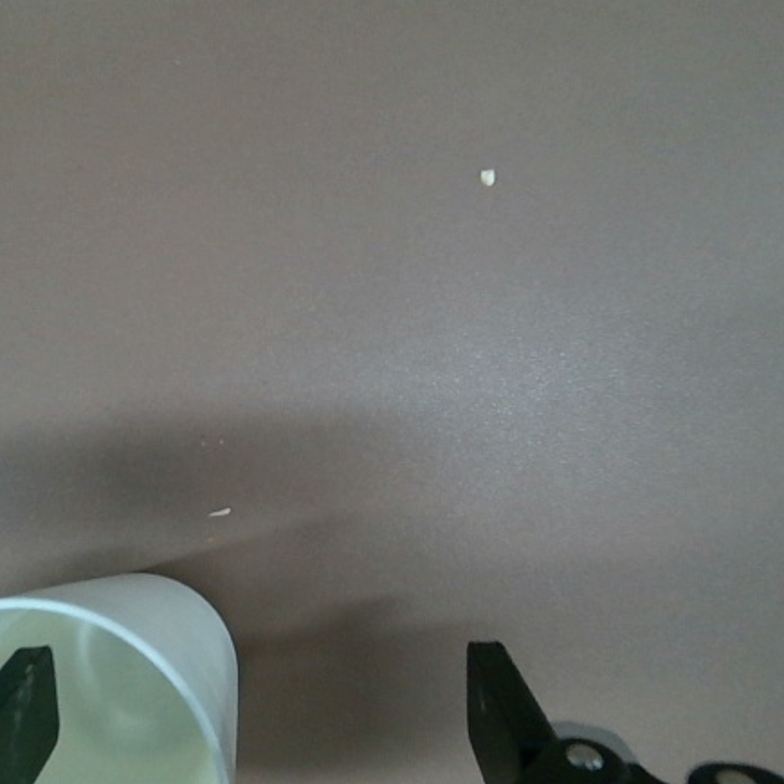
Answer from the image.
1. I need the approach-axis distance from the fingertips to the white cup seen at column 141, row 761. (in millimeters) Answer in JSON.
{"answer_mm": 34}
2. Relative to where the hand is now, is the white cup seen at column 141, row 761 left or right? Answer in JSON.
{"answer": "left"}
